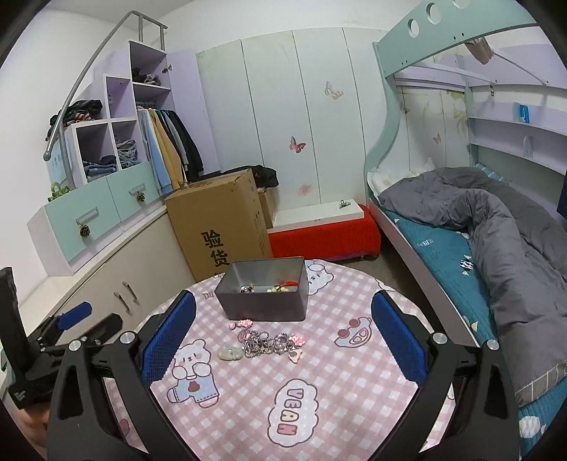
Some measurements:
Prompt: Which has the larger depth value, the point at (443, 269) or the point at (208, 339)?
Response: point at (443, 269)

Prompt: Please report the distance between the lens and the point at (353, 150). Report lengths in cm.
Response: 154.2

Prompt: The point at (213, 207) and the point at (327, 356): which of them is farther from the lens?
Response: point at (213, 207)

Prompt: Straight-line distance, the point at (327, 356) to the point at (340, 131)? Report lengths in cm.
Response: 157.7

Prompt: What's the range from the camera to the point at (340, 131)? Report lengths in cm.
Response: 148.6

